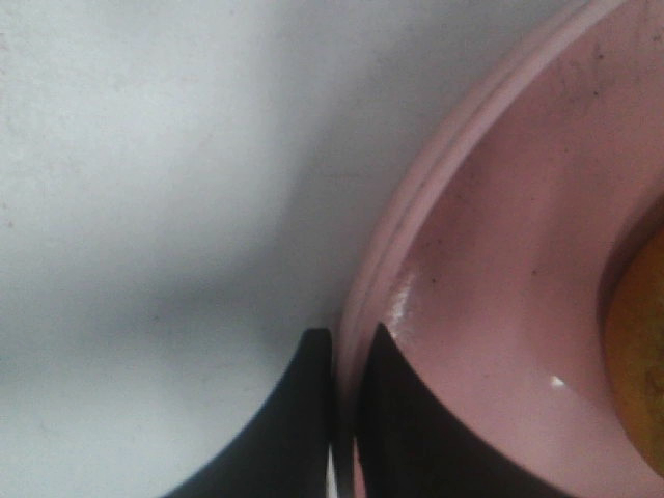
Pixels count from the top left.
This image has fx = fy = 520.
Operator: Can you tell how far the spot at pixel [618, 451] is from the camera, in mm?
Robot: Approx. 158 millimetres
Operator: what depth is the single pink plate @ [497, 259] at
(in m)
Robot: Approx. 0.129 metres
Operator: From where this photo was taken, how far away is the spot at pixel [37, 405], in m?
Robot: Approx. 0.116 metres
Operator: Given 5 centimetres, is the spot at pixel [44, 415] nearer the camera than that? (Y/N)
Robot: N
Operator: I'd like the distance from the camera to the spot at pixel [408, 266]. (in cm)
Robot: Approx. 12.0 centimetres
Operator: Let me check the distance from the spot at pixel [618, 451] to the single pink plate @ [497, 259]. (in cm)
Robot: Approx. 8.0 centimetres
